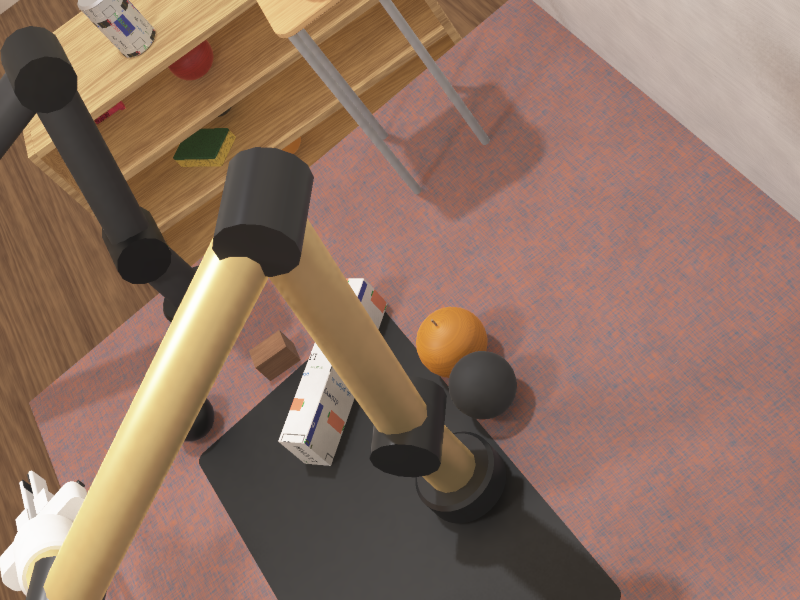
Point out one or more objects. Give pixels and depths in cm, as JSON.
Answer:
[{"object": "block", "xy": [274, 355], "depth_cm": 150.0}]

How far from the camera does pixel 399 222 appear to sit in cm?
156.0

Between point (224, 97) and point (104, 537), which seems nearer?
point (104, 537)

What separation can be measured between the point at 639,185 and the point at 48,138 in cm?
114.0

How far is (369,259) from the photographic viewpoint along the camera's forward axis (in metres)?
1.55

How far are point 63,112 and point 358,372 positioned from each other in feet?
1.58

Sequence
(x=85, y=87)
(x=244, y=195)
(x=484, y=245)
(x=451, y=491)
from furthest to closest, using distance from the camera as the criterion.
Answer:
(x=85, y=87) → (x=484, y=245) → (x=451, y=491) → (x=244, y=195)

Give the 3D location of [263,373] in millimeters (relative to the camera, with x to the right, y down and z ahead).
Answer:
(-152, 82, 1512)

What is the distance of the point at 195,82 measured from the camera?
2316 millimetres

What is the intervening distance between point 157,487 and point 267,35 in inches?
53.29

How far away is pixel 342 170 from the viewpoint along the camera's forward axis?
165.8 centimetres

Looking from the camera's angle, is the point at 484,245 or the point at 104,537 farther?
the point at 484,245

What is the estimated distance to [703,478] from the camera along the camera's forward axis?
3.925ft

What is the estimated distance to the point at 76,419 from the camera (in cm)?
165.2

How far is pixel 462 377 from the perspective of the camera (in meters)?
1.30

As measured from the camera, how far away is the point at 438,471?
124.6 cm

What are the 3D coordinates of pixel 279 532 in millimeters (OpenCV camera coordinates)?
(-124, 239, 1399)

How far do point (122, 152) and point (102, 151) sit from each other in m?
0.89
